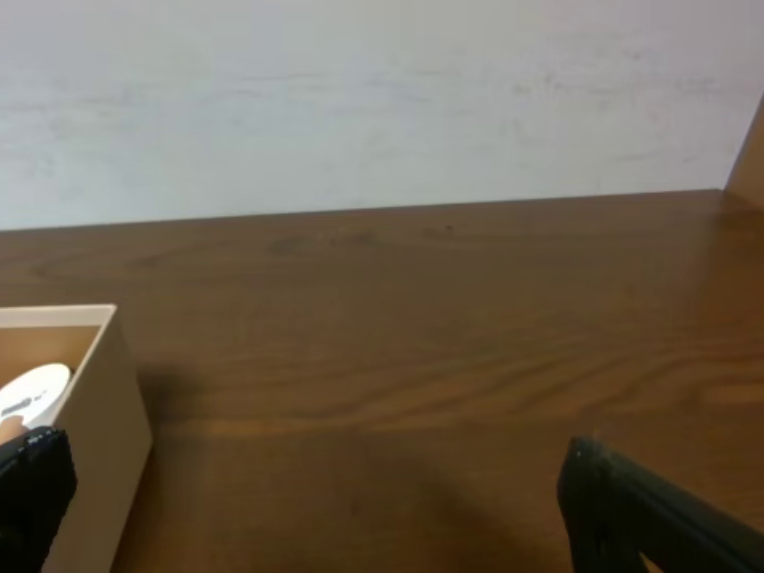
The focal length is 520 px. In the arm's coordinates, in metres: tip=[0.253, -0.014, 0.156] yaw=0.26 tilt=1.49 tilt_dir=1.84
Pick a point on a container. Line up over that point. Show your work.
Container: pixel (94, 446)
Where the gripper would land: below the image
Offset right in the image ≈ -0.107 m
Offset up in the image ≈ 0.102 m
Image right, in the arm's axes = (cos(yaw), sin(yaw)) = (cos(0.26), sin(0.26)) = (0.966, 0.257)
Image up, in the arm's axes = (-sin(yaw), cos(yaw)) = (-0.257, 0.966)
Move = offset right × image right + offset up × image up = -0.107 × (0.966, 0.257) + 0.102 × (-0.257, 0.966) = (-0.130, 0.071) m
Target = tip + move = (0.253, -0.014) + (-0.130, 0.071) = (0.123, 0.057) m
Distance to move = √((-0.130)² + 0.071²) = 0.148 m
Already lined up (within 0.02 m)? 0.148 ≥ 0.02, so no
